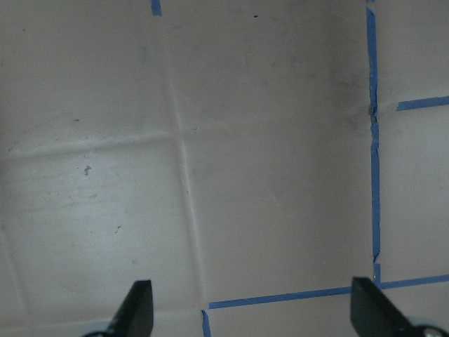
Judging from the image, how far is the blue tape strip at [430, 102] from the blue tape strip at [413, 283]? 244 mm.
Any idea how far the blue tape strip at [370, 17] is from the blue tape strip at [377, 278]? 332 mm.
